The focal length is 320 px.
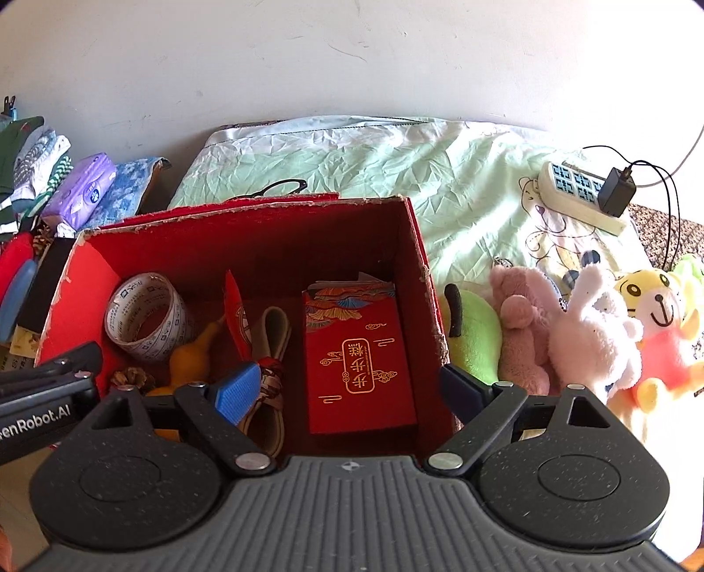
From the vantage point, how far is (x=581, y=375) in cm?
21.1

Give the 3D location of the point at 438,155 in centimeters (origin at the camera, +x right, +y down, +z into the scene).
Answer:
(13.4, -20.5, 47.9)

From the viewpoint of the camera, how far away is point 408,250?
23.7 centimetres

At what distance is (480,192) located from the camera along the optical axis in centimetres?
43.8

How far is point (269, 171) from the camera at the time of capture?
460 millimetres

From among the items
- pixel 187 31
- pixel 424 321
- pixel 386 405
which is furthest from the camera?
pixel 187 31

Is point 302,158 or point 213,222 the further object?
point 302,158

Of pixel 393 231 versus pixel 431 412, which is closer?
pixel 431 412

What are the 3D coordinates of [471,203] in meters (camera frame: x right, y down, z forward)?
(0.164, -0.113, 0.424)

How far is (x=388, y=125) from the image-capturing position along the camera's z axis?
1.724ft

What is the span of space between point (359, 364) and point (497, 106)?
1.805ft

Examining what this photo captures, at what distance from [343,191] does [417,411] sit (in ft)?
0.995

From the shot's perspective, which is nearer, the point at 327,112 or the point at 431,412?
the point at 431,412

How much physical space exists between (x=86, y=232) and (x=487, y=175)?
524 millimetres

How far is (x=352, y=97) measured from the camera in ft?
1.718

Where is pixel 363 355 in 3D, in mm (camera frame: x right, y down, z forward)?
(9, 56, 261)

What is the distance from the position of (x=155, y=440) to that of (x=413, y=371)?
0.208m

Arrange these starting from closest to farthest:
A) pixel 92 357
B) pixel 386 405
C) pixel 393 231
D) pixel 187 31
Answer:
pixel 92 357, pixel 386 405, pixel 393 231, pixel 187 31

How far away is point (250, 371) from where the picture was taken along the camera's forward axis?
114 millimetres

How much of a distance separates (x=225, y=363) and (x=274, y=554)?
0.925ft

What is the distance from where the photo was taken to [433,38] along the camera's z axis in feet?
1.380

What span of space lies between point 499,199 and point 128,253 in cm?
46.3

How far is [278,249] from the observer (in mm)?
274
